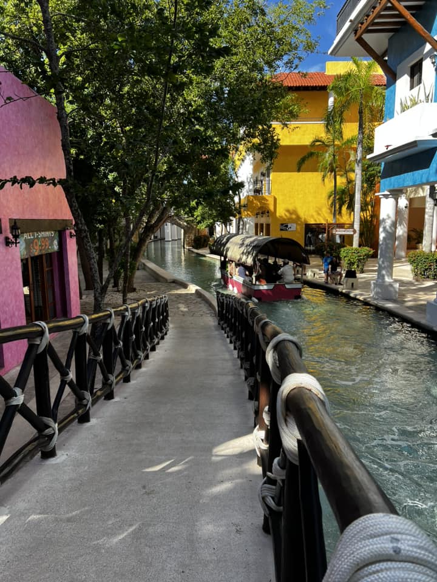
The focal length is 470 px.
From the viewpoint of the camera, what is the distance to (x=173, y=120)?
10.8m

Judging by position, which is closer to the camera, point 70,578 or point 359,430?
point 70,578

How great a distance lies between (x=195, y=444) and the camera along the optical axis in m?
3.94

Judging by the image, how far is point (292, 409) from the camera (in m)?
1.50

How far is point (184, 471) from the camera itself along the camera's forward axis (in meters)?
3.40

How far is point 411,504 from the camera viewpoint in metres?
4.89

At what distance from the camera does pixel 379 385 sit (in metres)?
9.02

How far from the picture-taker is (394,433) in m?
6.80

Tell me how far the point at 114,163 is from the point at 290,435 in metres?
8.11

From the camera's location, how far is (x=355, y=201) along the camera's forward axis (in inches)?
1037

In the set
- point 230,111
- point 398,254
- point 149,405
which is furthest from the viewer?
point 398,254

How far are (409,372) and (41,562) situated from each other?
357 inches

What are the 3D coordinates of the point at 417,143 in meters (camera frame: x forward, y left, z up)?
(13.35, -5.70, 4.21)

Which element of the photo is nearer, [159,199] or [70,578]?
[70,578]

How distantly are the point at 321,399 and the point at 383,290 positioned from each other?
17555 millimetres

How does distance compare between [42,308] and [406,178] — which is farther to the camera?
[406,178]

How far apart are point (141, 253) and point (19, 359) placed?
1060 cm

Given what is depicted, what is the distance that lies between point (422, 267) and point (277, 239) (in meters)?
8.06

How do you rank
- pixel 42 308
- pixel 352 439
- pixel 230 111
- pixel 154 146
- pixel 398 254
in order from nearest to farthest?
1. pixel 352 439
2. pixel 154 146
3. pixel 42 308
4. pixel 230 111
5. pixel 398 254

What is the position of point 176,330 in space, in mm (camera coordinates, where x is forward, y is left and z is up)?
(13750, 1225, -1153)

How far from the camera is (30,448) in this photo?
3.22m

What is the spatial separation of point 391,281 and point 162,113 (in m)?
12.9

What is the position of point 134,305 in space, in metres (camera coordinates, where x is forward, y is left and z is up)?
(6.59, 1.19, -0.20)
